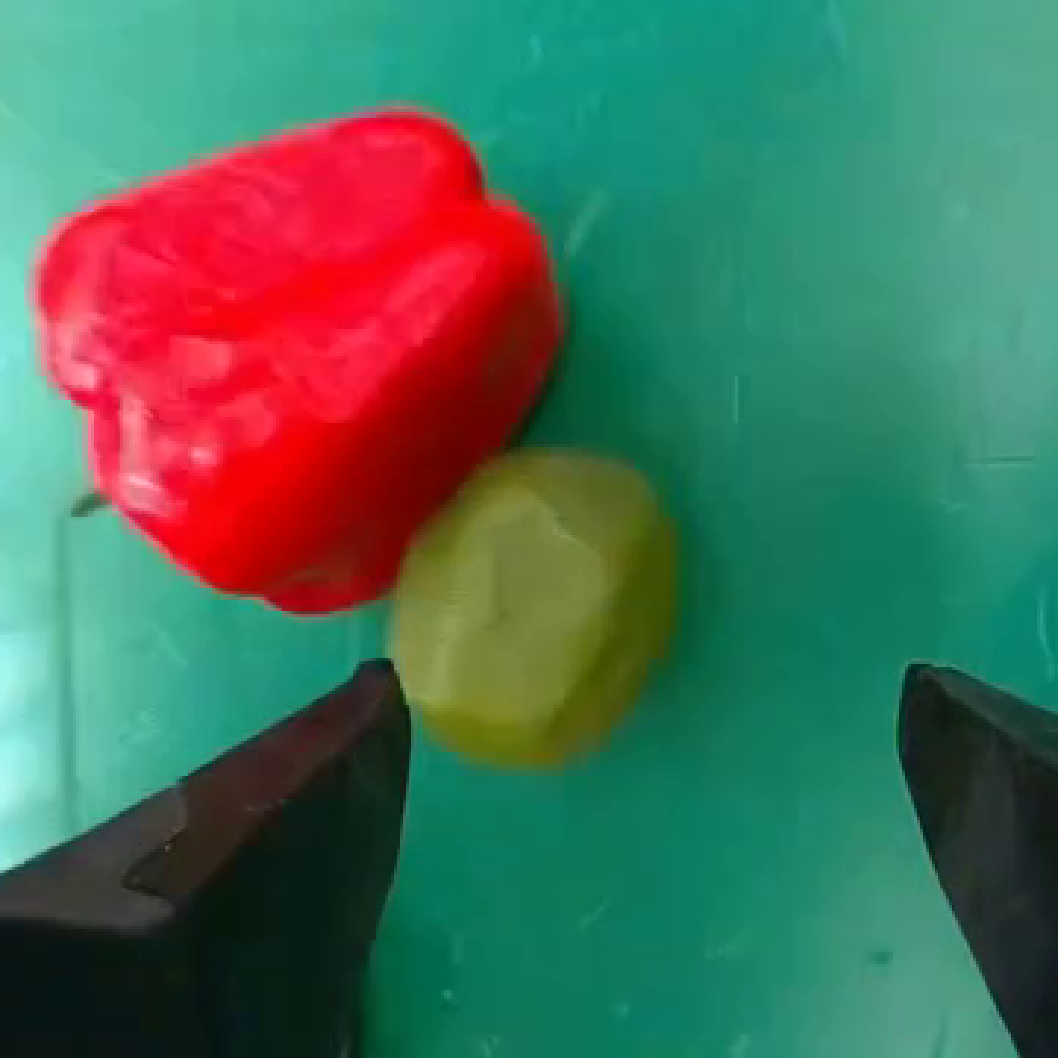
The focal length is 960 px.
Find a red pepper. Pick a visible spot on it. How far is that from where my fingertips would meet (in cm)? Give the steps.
Where the fingertips would meet: at (661, 704), depth: about 11.0 cm
Red pepper: at (301, 298), depth: about 12.9 cm
Forward = object depth - fingertip depth = 12.9 - 11.0 = 1.9 cm
Right of the fingertips: about -4.7 cm
Down from the fingertips: about -5.2 cm
Total distance = sqrt(forward^2 + right^2 + down^2) = sqrt(1.9^2 + (-4.7)^2 + (-5.2)^2) = 7.3 cm
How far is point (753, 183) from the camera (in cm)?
16.1
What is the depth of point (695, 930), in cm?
17.2
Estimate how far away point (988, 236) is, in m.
0.151
